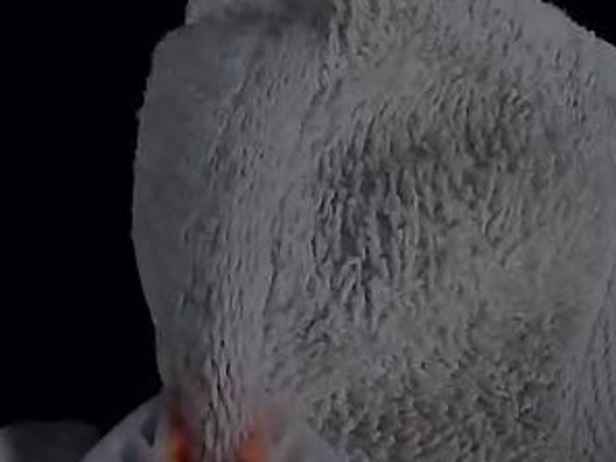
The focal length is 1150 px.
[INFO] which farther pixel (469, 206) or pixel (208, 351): Pixel (469, 206)
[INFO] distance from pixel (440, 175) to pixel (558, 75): 0.9 inches
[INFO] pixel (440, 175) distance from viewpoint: 5.8 inches
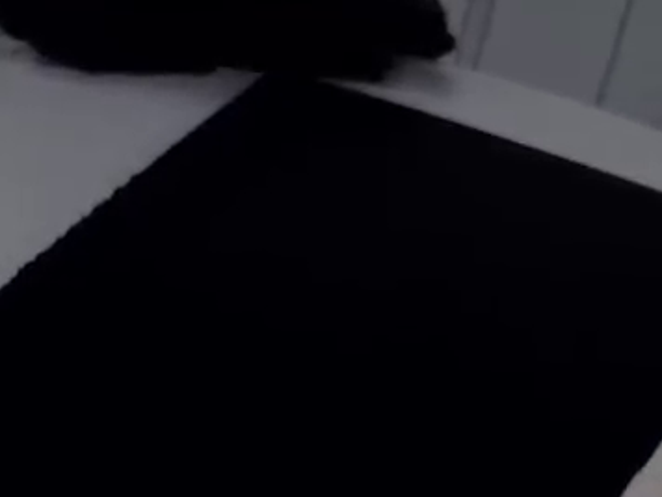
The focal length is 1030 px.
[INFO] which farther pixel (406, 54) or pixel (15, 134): Pixel (406, 54)
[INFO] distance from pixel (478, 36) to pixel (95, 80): 113.0 inches
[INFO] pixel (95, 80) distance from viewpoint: 32.8 inches
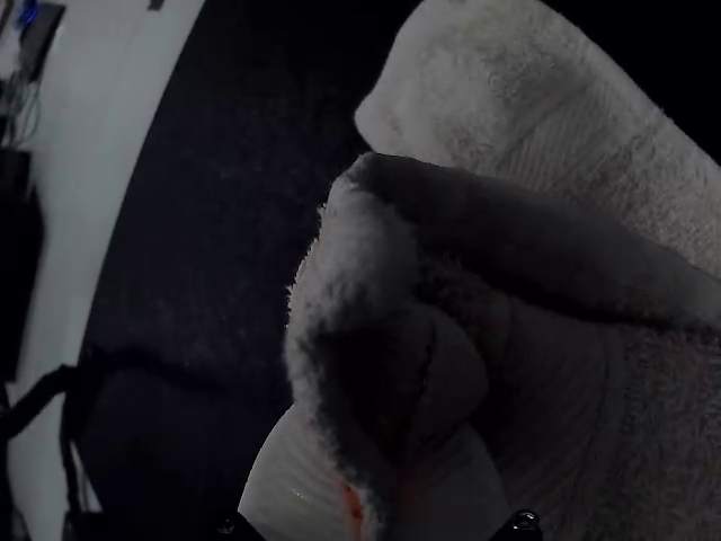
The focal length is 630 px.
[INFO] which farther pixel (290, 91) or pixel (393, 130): Pixel (290, 91)
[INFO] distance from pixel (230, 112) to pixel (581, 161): 10.0 inches
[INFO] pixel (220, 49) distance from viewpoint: 15.4 inches
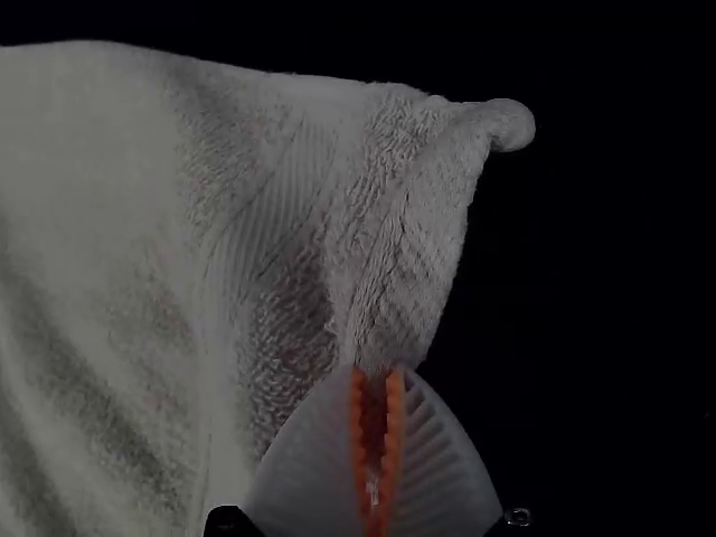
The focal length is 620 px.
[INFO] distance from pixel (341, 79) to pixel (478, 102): 1.3 inches
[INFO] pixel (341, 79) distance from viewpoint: 5.7 inches
